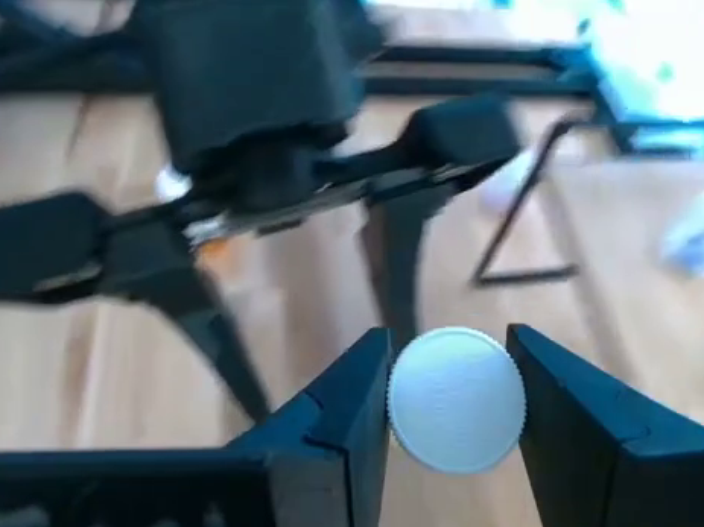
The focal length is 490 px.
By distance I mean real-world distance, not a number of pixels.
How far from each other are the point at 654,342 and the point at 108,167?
433 millimetres

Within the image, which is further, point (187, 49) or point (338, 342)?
point (338, 342)

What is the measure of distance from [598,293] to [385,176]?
13.5cm

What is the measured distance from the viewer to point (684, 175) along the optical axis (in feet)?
0.96

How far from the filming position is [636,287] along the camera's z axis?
0.805ft

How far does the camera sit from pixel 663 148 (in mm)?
495

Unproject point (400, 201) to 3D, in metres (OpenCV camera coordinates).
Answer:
(0.020, -0.025, 0.197)

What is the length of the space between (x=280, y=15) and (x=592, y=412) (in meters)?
0.12

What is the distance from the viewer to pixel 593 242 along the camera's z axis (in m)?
0.26

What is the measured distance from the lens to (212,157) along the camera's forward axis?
0.465 ft

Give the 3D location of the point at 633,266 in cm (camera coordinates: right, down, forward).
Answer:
(15.3, 0.2, 25.2)

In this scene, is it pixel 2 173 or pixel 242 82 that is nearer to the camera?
pixel 242 82

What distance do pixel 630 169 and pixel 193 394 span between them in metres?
0.32

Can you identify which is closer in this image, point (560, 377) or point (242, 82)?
point (560, 377)

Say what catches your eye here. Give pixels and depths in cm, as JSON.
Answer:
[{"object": "yellow bottle", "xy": [456, 398], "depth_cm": 8.7}]

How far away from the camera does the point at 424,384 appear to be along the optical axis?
0.289 ft

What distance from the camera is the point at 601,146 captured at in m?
0.51

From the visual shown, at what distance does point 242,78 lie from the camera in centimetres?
13.3
